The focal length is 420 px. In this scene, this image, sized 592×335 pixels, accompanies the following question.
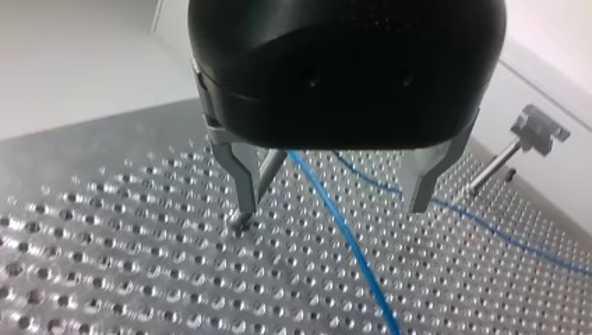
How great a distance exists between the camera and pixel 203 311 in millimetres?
262

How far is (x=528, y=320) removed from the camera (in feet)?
1.34

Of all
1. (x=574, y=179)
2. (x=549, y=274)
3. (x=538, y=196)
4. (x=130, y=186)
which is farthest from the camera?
(x=574, y=179)

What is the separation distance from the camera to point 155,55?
161.6 centimetres

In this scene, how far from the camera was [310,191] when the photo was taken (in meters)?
0.40

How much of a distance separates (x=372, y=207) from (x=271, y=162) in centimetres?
17.1

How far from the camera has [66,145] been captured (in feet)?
0.98

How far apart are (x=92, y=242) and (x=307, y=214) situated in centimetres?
17.2

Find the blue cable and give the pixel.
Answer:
(352, 242)

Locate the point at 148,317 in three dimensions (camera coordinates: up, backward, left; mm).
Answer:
(-79, -245, 87)

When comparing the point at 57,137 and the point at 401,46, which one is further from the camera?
the point at 57,137

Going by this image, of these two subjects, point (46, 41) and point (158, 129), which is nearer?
point (158, 129)

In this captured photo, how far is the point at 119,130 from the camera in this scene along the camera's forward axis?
0.33 m

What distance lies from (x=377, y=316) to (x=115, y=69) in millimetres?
1407

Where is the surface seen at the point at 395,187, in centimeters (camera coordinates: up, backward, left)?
(-0.8, -46.5, -10.4)

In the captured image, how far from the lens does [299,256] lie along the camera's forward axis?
0.33m

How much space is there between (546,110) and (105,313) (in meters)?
1.06

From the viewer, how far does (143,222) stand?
0.29 m
